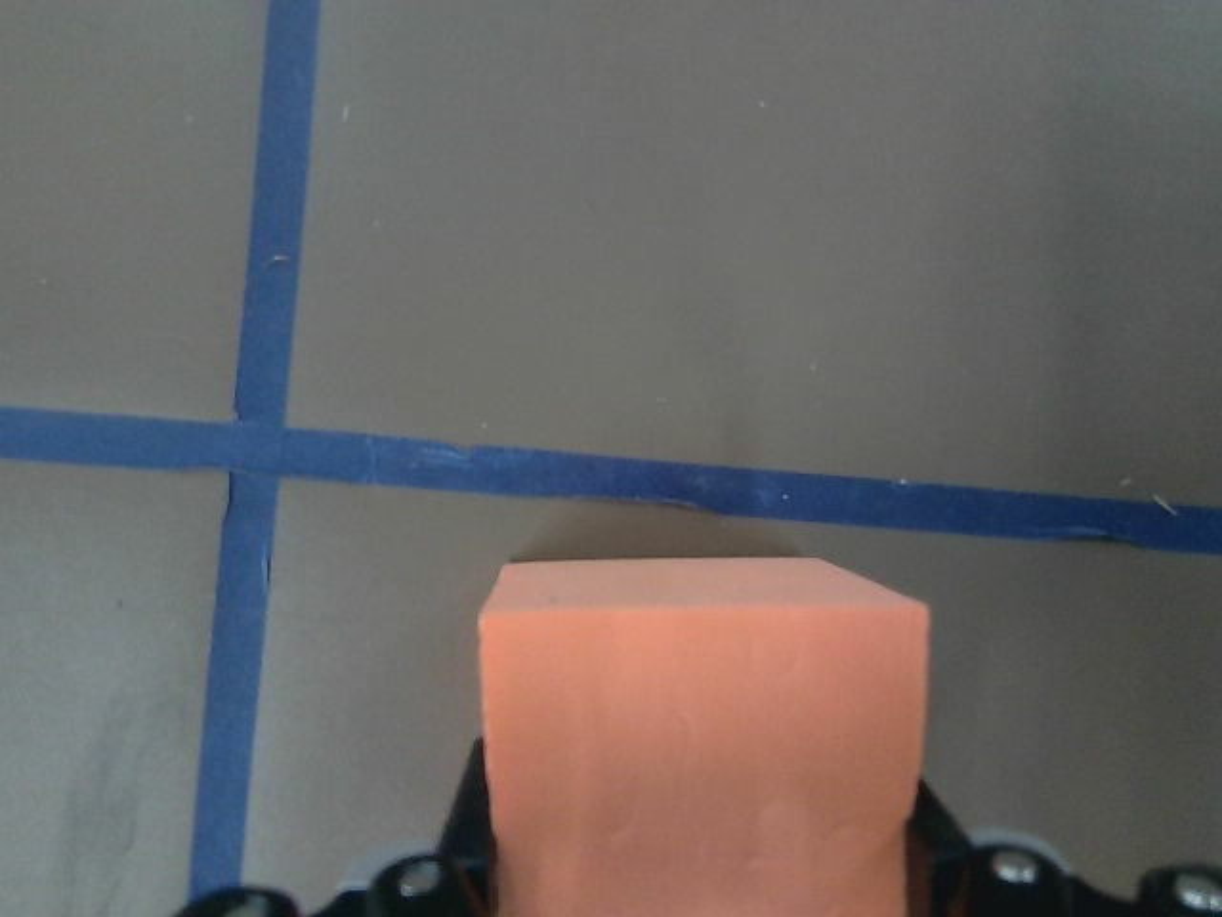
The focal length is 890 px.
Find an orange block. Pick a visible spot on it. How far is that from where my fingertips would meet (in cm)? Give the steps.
Where the fingertips would meet: at (681, 780), depth: about 16.0 cm
Orange block: at (707, 725), depth: about 11.7 cm
Forward = object depth - fingertip depth = 11.7 - 16.0 = -4.3 cm
Right of the fingertips: about 0.0 cm
Down from the fingertips: about -2.3 cm
Straight-line distance = sqrt(forward^2 + right^2 + down^2) = sqrt((-4.3)^2 + 0.0^2 + (-2.3)^2) = 4.9 cm
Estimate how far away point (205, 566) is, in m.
0.174
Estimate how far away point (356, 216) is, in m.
0.175
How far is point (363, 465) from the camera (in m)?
0.176
